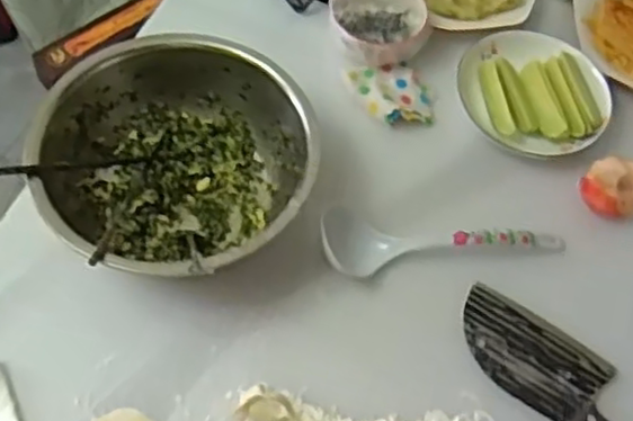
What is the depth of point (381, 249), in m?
0.744
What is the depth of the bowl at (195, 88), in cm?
75.6
